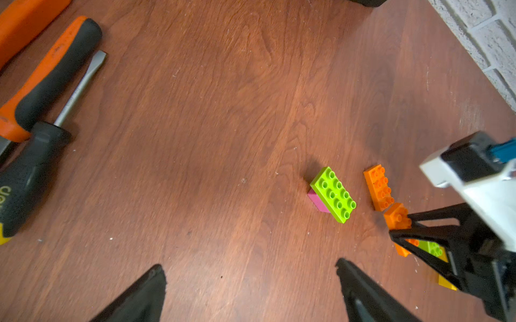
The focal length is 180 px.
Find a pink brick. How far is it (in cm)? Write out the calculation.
Pixel: (312, 195)
Opposite edges: (309, 191), (326, 212)
Apparent size = sqrt((326 - 309)**2 + (212 - 191)**2) = 27 px
Real size ~ 3.6 cm
Distance from the camera = focal length * real size / apparent size = 180 * 3.6 / 27 = 24.0 cm
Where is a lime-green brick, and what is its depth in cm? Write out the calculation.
Pixel: (326, 186)
Opposite edges: (318, 173), (349, 215)
Apparent size = sqrt((349 - 318)**2 + (215 - 173)**2) = 52 px
Real size ~ 6.5 cm
Distance from the camera = focal length * real size / apparent size = 180 * 6.5 / 52 = 22.5 cm
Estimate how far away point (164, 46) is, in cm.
19.1
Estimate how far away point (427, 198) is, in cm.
33.9
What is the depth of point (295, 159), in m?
0.239
